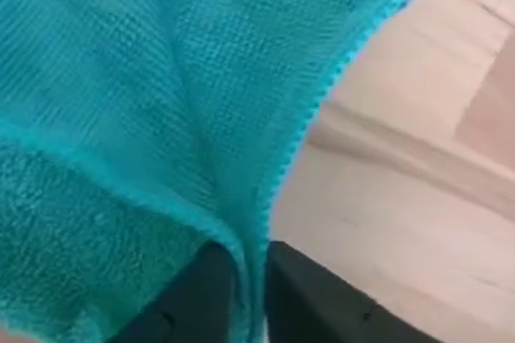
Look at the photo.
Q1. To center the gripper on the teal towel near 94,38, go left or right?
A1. left

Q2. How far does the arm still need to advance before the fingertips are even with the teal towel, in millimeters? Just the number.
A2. 35

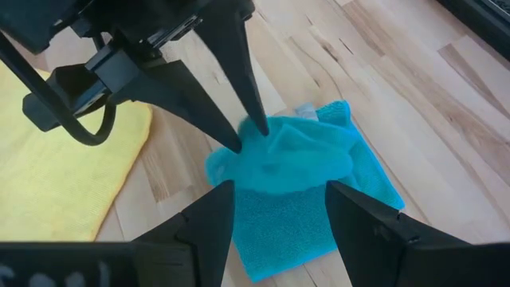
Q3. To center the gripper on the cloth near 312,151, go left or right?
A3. right

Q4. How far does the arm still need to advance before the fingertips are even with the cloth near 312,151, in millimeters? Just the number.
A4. 115

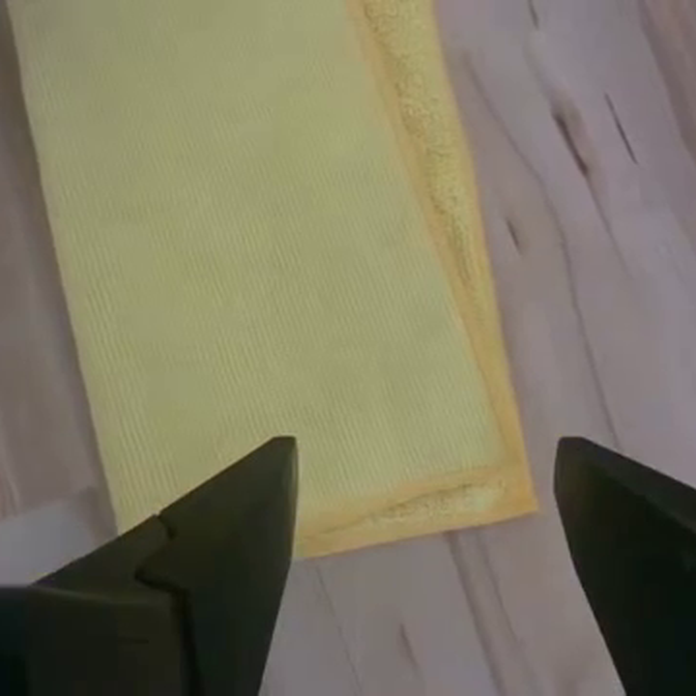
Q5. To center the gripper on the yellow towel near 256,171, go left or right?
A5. left

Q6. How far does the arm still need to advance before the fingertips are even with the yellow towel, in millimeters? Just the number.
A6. 154

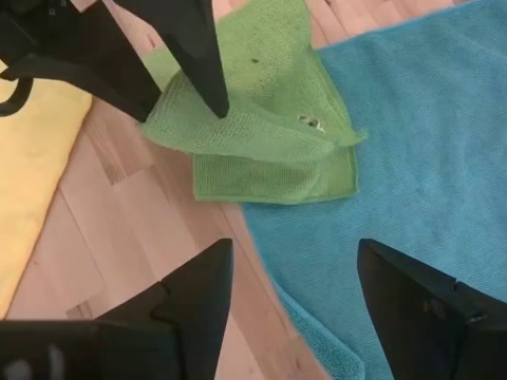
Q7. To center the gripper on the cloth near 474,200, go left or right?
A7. right

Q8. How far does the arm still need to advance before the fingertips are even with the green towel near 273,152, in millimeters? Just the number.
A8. 127

